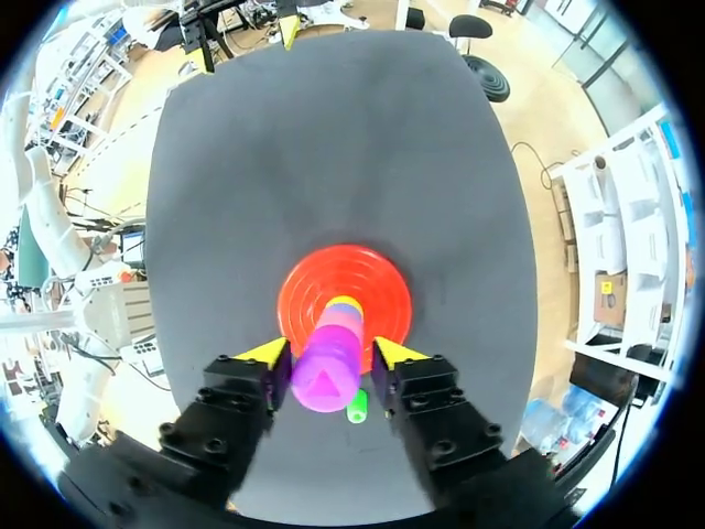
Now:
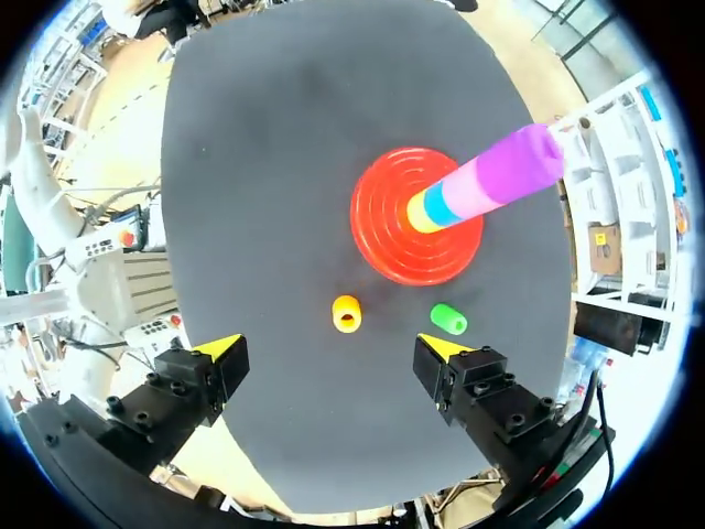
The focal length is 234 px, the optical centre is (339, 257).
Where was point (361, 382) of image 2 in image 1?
[287, 433]
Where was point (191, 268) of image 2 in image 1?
[167, 320]
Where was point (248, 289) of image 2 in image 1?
[205, 347]
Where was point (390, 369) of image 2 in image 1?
[310, 429]
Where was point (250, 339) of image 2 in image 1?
hidden
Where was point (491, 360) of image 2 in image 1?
on the gripper
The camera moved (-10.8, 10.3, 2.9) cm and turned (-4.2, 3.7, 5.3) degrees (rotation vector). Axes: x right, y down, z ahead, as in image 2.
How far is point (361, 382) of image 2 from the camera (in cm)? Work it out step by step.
Same point in image 1: (287, 433)
Lens distortion: too large to triangulate
Depth ≈ 27.7 cm
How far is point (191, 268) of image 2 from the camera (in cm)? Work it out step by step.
Same point in image 1: (167, 320)
Lens distortion: too large to triangulate
Depth ≈ 28.0 cm
